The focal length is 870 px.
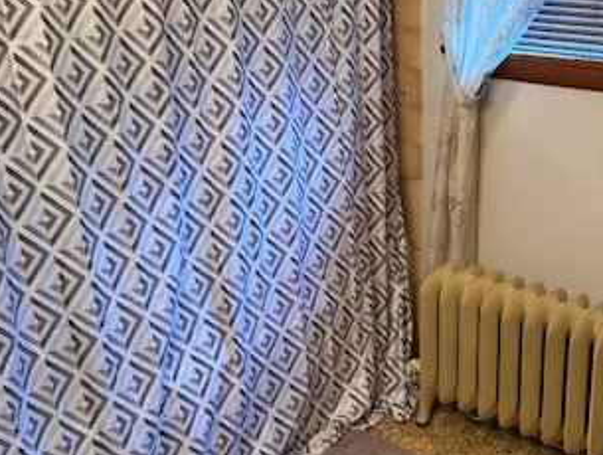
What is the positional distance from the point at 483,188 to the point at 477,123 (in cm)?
22

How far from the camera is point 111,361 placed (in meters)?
2.18

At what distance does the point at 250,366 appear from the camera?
2524 millimetres

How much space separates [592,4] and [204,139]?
3.67 feet

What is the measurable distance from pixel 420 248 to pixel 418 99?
51 cm

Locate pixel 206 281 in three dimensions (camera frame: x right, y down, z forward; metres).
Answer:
(-0.24, 0.14, 2.35)

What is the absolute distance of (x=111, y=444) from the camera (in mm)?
2203

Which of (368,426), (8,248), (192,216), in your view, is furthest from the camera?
(368,426)

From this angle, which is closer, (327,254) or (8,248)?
(8,248)

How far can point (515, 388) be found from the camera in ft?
8.36

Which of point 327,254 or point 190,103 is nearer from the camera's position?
point 190,103

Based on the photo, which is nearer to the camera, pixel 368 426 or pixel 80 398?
pixel 80 398

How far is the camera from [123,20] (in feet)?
6.68

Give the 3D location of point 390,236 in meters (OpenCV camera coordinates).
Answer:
(0.30, 0.03, 2.88)

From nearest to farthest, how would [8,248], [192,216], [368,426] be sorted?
[8,248]
[192,216]
[368,426]

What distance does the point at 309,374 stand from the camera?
8.88 feet

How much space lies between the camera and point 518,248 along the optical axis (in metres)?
2.69

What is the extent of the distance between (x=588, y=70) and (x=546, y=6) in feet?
0.74

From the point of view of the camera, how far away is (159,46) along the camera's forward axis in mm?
2106

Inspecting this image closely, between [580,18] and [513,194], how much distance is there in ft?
1.88

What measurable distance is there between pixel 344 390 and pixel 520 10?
4.31 feet

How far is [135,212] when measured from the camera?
84.5 inches

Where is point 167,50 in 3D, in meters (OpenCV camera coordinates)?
(-0.32, -0.42, 2.13)
